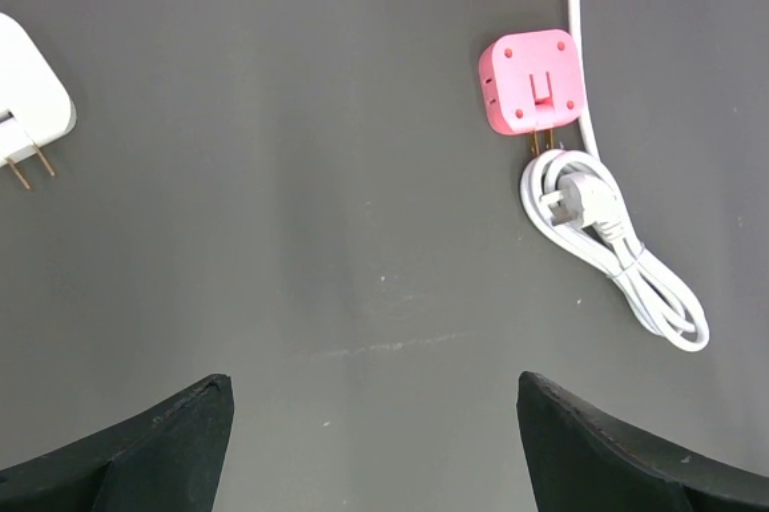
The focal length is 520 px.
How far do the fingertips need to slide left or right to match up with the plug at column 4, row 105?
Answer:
Best guess: 16.7 centimetres left.
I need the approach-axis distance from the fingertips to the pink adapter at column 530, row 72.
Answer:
Close to 24.0 centimetres.
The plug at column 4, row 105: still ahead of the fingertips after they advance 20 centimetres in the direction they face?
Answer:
No
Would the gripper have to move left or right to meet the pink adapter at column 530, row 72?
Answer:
Confirmed: right.
